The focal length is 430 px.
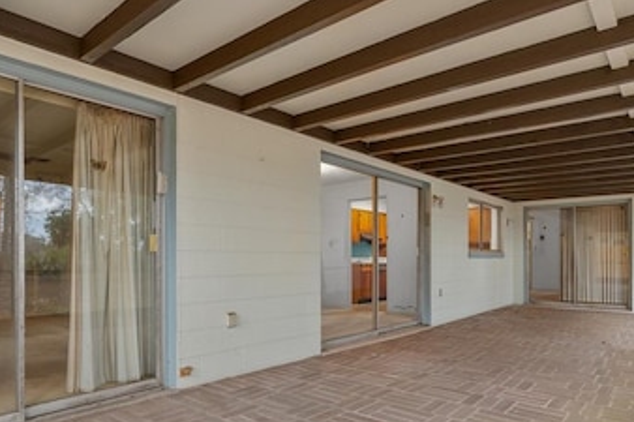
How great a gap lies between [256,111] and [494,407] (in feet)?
10.0

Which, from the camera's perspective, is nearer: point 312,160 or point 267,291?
point 267,291

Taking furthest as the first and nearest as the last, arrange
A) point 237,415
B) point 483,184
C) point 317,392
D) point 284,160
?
point 483,184
point 284,160
point 317,392
point 237,415

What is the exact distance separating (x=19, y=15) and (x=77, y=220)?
1.24 m

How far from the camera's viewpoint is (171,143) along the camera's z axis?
3.48 m

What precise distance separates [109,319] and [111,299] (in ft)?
0.50

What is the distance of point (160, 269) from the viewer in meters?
3.34

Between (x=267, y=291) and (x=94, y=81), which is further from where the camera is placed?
(x=267, y=291)

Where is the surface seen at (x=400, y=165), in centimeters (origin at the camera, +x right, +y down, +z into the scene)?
(114, -55, 618)

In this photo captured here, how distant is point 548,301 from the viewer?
9.81 meters

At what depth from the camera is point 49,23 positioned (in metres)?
2.85

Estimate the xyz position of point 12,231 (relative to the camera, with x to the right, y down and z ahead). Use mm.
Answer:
(-1886, 151, 2660)

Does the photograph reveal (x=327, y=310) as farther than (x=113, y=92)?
Yes

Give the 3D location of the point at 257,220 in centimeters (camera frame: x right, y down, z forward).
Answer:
(-55, 12, 401)

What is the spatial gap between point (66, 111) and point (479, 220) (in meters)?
7.36

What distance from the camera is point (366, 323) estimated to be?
6.37 m

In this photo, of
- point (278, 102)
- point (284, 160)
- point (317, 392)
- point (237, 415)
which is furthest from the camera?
point (284, 160)

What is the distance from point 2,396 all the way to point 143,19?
242cm

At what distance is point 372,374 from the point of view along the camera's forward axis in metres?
3.69

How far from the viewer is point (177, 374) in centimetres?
320

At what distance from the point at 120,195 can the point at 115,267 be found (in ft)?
1.75

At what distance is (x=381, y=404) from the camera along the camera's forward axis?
2.90 metres

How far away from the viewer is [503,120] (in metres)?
4.53
